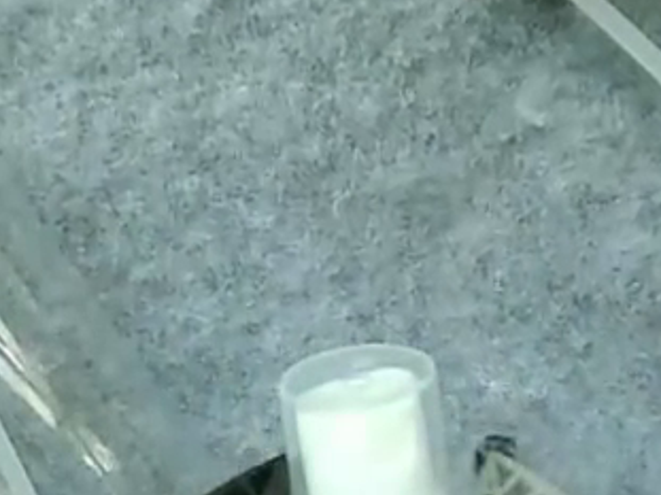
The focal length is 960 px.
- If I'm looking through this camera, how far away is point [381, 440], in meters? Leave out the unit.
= 0.116
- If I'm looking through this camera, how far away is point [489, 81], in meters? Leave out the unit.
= 0.152
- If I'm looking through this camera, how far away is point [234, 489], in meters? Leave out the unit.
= 0.126
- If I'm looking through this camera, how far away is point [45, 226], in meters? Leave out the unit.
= 0.161
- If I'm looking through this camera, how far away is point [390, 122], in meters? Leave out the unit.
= 0.154
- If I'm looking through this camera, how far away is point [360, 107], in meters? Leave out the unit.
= 0.154
